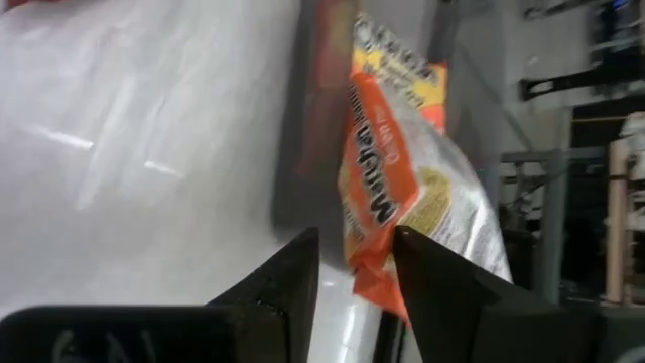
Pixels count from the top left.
What depth does the camera see the point at (331, 103) at?
A) 7.1 in B) 3.4 in
A
Verify: the point at (527, 95) has smaller depth from the camera than the point at (438, 304).
A) Yes B) No
B
depth of the point at (161, 228)
A) 6.1 in B) 3.6 in
A
camera to the point at (324, 151) distance pls
A) 11.0 in B) 7.1 in
B
camera to the point at (165, 182) distance pls
A) 3.9 in B) 6.2 in
B
How far off is the point at (513, 121) from whoever took this picture?
A) 39.3 in B) 67.7 in C) 22.8 in D) 116.7 in
D
